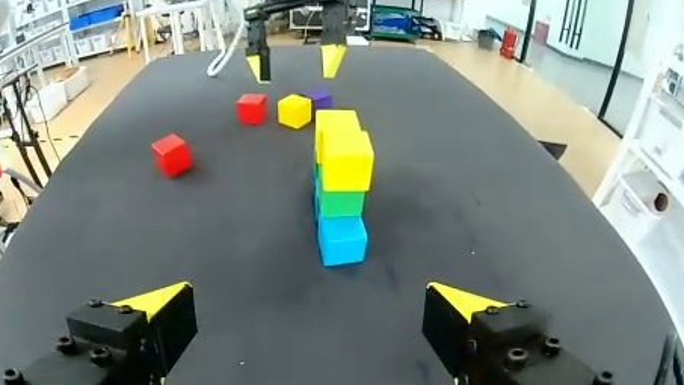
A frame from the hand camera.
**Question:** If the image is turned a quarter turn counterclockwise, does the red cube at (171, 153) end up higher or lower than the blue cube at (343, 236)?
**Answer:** lower

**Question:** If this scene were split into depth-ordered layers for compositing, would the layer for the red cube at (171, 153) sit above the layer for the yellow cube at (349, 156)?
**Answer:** no

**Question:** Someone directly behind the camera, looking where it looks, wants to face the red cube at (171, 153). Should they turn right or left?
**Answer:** left

